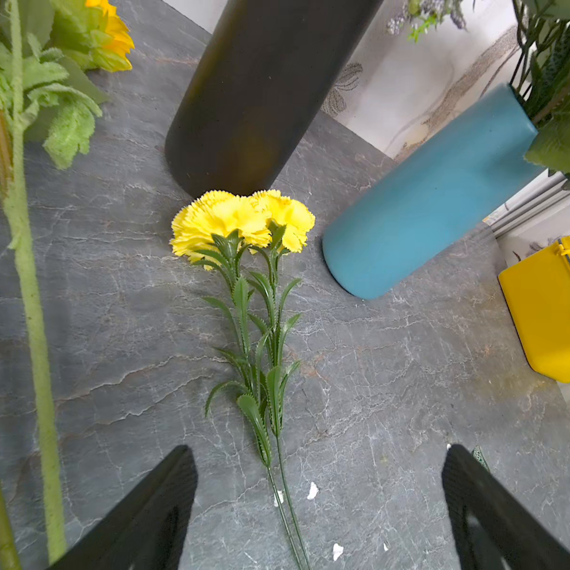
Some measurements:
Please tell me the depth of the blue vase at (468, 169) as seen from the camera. 24.3 centimetres.
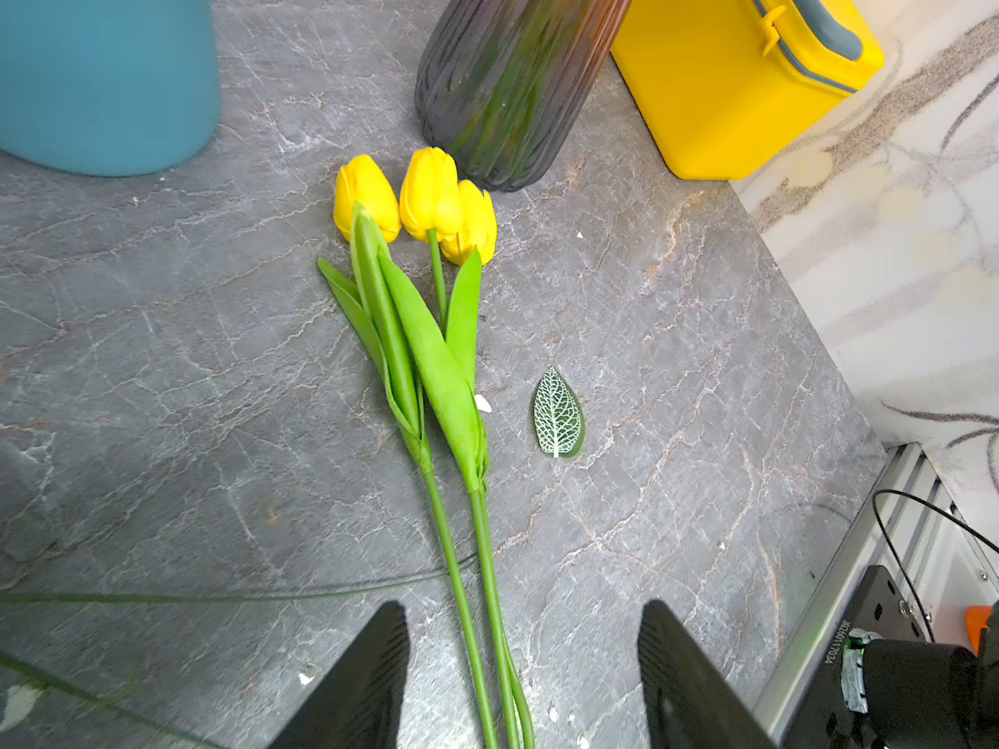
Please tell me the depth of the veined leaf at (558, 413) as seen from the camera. 27.3 centimetres.
